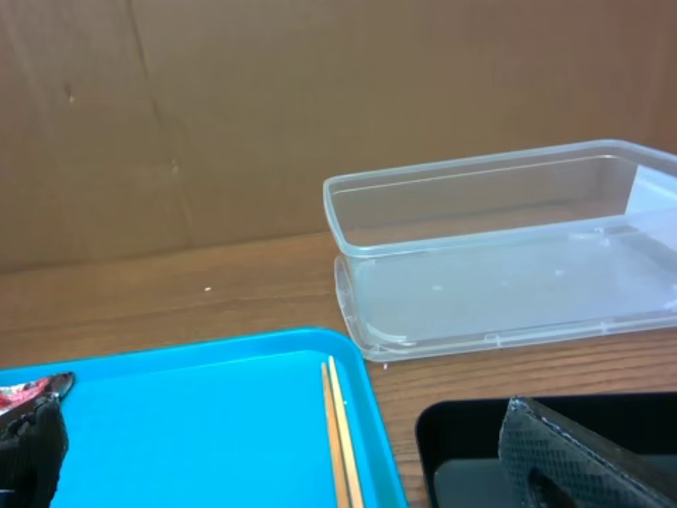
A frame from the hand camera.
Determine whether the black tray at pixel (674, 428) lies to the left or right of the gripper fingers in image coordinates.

right

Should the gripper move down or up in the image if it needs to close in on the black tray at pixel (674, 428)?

down

